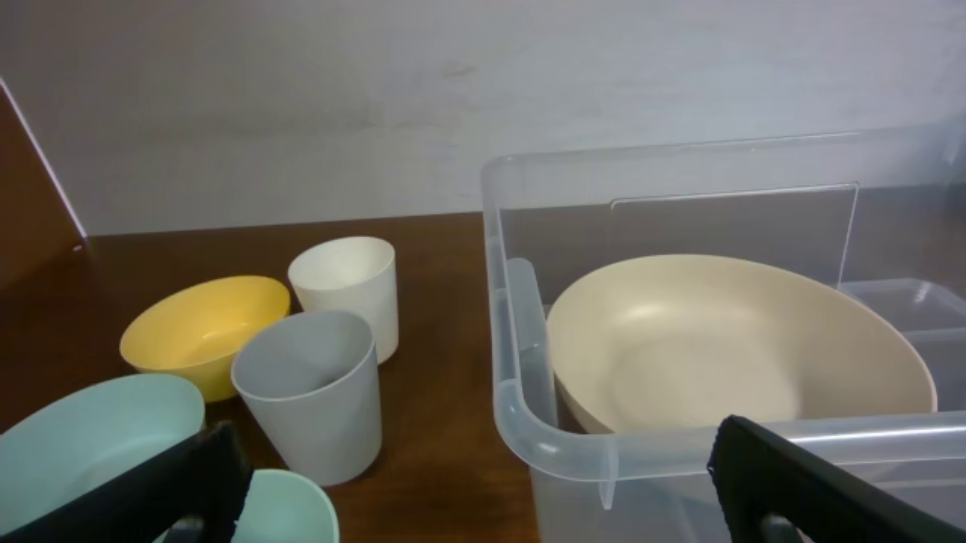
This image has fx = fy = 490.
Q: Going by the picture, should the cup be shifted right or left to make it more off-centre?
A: left
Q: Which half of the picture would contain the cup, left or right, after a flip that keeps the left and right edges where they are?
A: left
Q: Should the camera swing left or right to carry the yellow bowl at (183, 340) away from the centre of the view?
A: right
